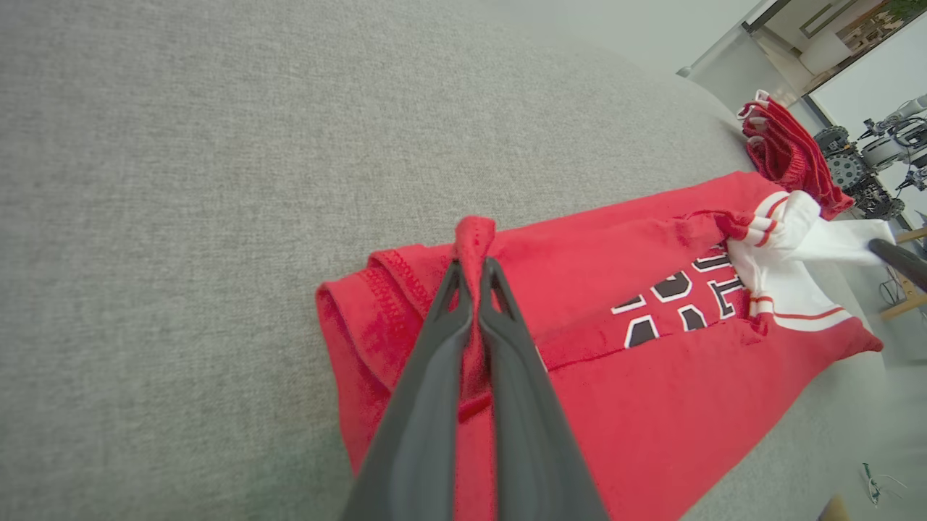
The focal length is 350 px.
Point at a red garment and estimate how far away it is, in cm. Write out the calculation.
Pixel: (783, 150)
Edge pixels: (744, 108), (839, 212)
Size in pixels = sqrt((839 - 744)^2 + (212 - 108)^2) = 141 px
Actual size ≈ 16.0 cm
Distance from the camera = focal length * actual size / size in pixels = 350 * 16.0 / 141 = 39.7 cm
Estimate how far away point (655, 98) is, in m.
0.372
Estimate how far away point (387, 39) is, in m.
0.212
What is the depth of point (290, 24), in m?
0.184
